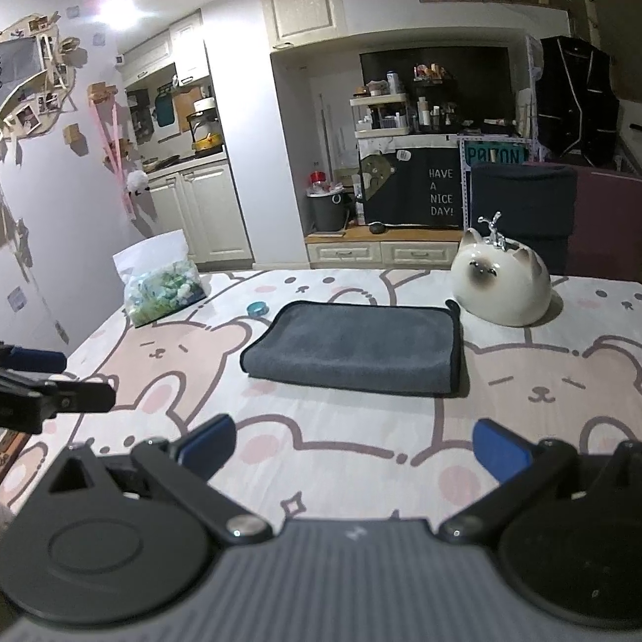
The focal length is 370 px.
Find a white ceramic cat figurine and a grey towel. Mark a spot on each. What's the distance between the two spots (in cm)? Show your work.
White ceramic cat figurine: pixel (499, 277), depth ≈ 50.7 cm
Grey towel: pixel (370, 348), depth ≈ 52.0 cm
Gap in the image plane ≈ 21.7 cm
Depth gap = 52.0 − 50.7 = 1.3 cm
Straight-line distance = √(gap in the image plane² + depth gap²) = √(21.7² + 1.3²) = 21.7 cm
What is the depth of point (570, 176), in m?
1.014
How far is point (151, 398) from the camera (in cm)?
50.5
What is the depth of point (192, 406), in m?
0.485
